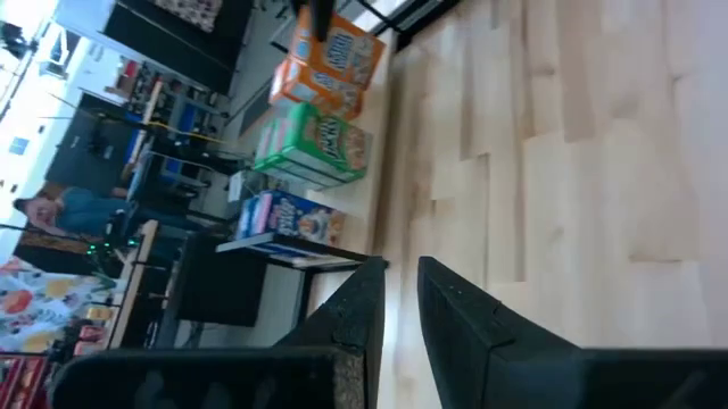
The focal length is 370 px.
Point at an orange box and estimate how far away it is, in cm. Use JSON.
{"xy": [345, 57], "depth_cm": 49.9}
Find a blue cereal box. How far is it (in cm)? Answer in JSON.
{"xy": [291, 216], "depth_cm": 50.8}
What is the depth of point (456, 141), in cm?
48.8
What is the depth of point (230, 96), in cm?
518.4
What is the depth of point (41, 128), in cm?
391.6
